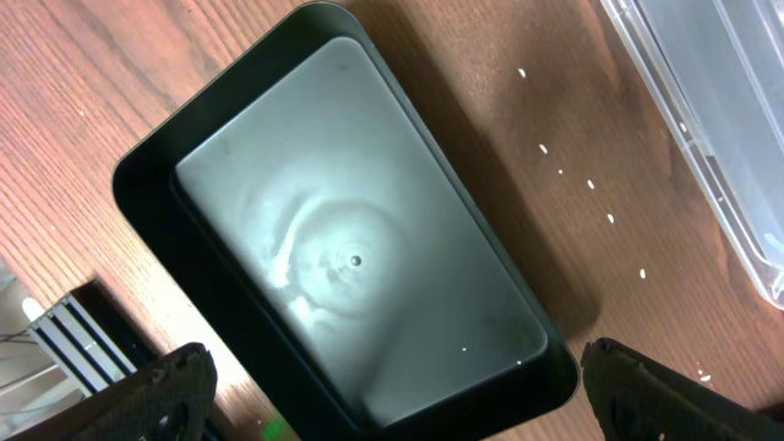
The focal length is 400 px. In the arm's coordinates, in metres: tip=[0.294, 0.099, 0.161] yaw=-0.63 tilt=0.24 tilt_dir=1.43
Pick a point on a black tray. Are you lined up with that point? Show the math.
Black tray: pixel (295, 202)
Spot straight below the gripper: (424, 211)
Error right in the picture: about -0.088 m
Error up in the picture: about 0.003 m
Picture right, in the arm's axes = (cos(yaw), sin(yaw)) = (cos(-0.63), sin(-0.63)) = (0.808, -0.589)
Picture up, in the arm's axes = (-sin(yaw), cos(yaw)) = (0.589, 0.808)
Move = error right * picture right + error up * picture up = -0.088 * (0.808, -0.589) + 0.003 * (0.589, 0.808) = (-0.069, 0.054) m
Target = tip + move = (0.294, 0.099) + (-0.069, 0.054) = (0.225, 0.153) m
Length of the move = sqrt((-0.069)^2 + 0.054^2) = 0.088 m
Lined up (within 0.02 m)? 0.088 >= 0.02, so no
